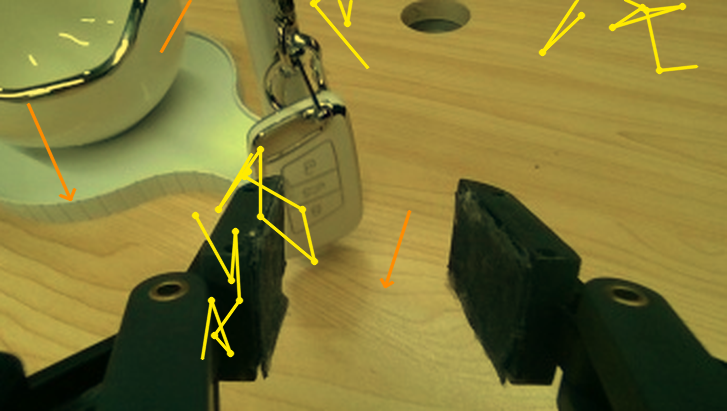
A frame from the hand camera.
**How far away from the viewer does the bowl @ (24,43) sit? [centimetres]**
Roughly 24.6 cm.

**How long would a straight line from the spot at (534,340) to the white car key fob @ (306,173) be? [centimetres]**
Roughly 10.2 cm.

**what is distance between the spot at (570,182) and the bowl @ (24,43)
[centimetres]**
Roughly 30.6 cm.

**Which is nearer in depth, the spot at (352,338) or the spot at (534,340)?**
The spot at (534,340).

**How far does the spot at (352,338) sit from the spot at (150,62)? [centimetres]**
Roughly 16.3 cm.

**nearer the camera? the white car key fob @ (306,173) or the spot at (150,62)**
The white car key fob @ (306,173).

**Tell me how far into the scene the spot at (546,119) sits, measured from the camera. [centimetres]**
Roughly 26.1 cm.

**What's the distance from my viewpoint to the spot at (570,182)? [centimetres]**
Roughly 23.2 cm.

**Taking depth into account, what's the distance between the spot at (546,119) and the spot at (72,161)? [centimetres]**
Roughly 26.4 cm.

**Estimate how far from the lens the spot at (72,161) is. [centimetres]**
Roughly 24.2 cm.

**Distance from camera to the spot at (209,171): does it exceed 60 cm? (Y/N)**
N.

